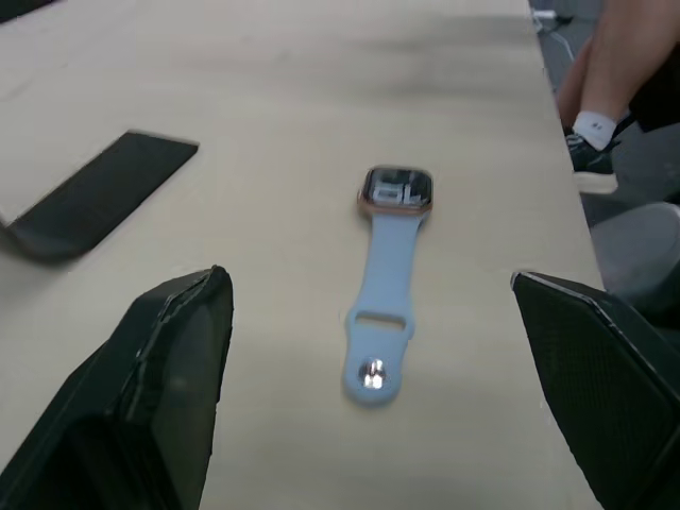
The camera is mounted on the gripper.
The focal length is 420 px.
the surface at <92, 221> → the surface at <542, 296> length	23.4 centimetres.
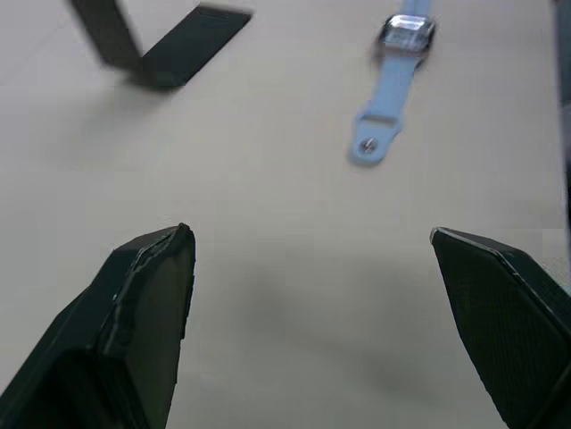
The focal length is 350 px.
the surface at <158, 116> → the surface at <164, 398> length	22.5 centimetres.
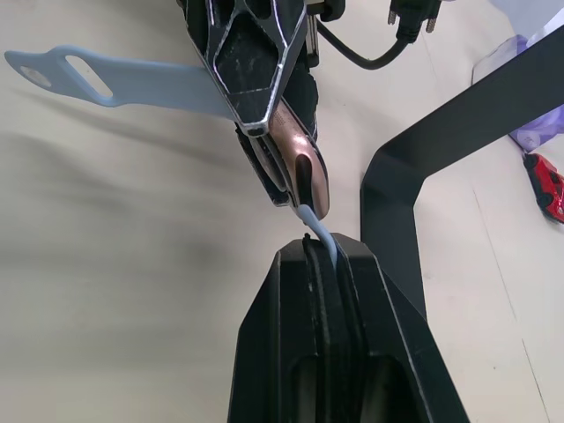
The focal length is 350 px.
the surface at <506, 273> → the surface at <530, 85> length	20.1 centimetres.
